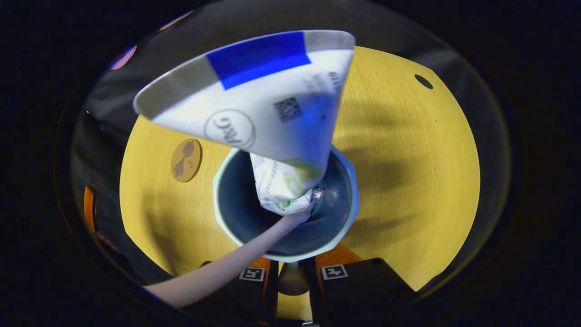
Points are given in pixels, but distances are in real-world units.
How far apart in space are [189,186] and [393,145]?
1.066 feet

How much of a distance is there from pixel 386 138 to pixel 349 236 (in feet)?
0.51

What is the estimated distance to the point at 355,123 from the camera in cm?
17.9

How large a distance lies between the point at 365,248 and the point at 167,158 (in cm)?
39.4

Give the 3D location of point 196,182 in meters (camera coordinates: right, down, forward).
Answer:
(-0.153, 0.029, 0.199)

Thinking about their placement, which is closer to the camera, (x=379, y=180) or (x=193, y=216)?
(x=379, y=180)

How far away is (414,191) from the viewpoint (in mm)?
145

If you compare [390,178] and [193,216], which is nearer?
[390,178]

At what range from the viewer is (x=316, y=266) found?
0.07 m

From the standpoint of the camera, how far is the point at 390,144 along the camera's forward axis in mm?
165

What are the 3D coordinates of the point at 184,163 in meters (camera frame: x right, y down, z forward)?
(-0.189, -0.007, 0.208)

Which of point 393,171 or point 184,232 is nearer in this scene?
point 393,171

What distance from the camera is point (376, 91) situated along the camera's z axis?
7.26 inches

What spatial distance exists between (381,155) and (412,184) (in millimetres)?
69

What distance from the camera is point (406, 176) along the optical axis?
152 millimetres

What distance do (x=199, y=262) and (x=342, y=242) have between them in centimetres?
25.4

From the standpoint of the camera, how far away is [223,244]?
0.17m

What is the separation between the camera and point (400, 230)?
0.454ft

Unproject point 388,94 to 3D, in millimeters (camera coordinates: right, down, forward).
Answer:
(169, -144, 180)

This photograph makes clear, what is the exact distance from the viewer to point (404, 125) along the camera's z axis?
0.543 ft

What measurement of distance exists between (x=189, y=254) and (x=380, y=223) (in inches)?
13.04
